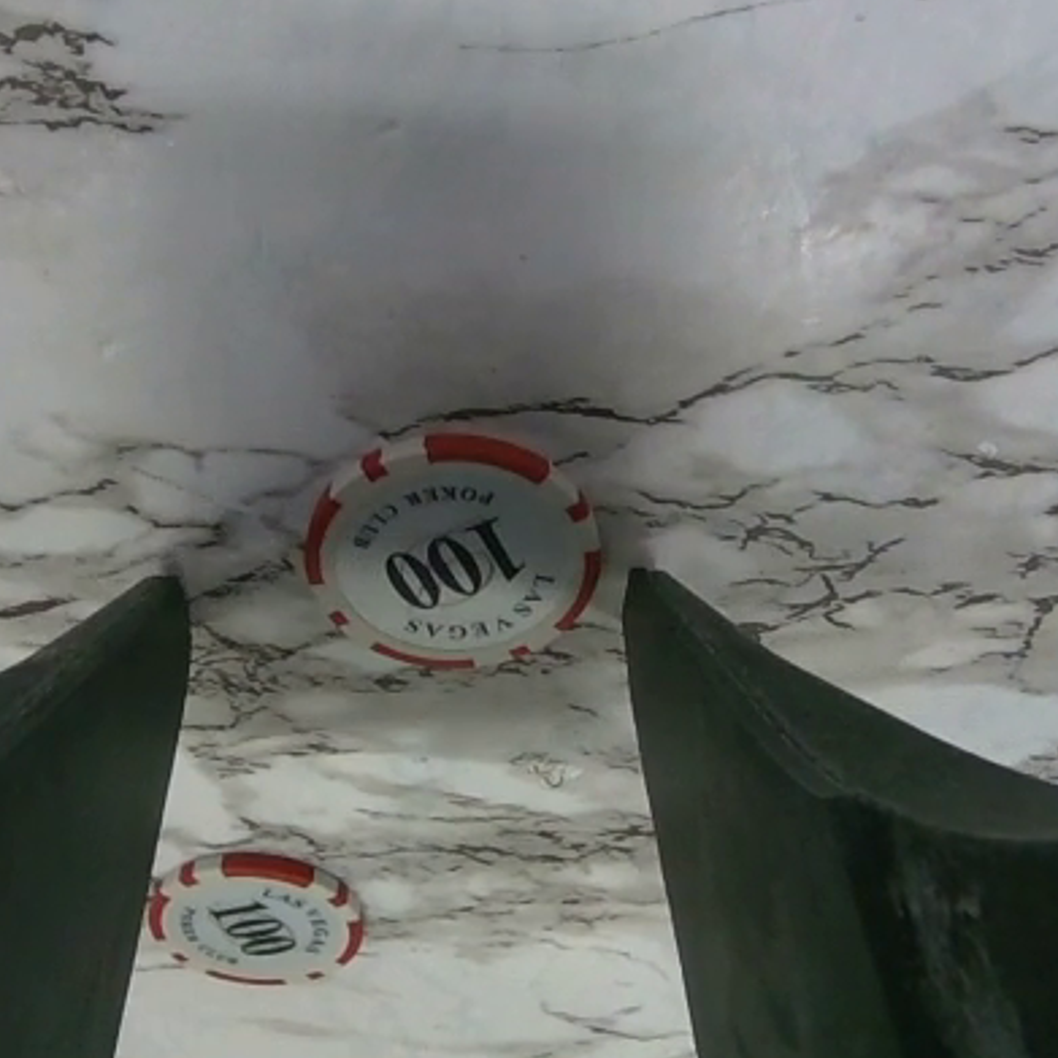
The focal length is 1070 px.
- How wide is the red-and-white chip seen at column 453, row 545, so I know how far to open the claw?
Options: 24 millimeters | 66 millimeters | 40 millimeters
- 40 millimeters
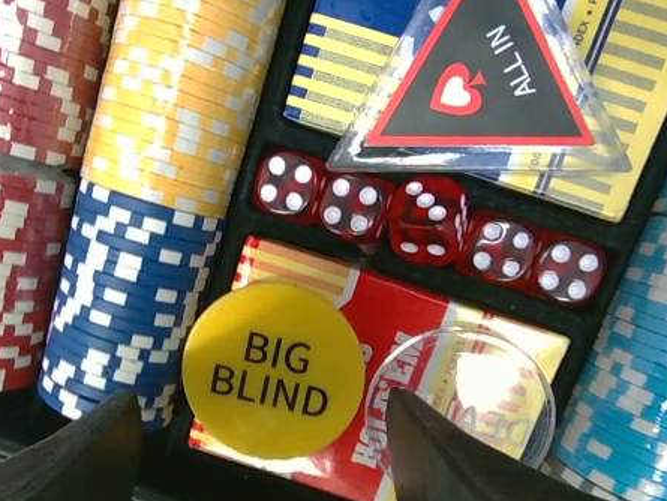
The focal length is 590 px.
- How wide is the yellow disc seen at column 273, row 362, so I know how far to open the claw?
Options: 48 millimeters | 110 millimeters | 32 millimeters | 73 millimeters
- 48 millimeters
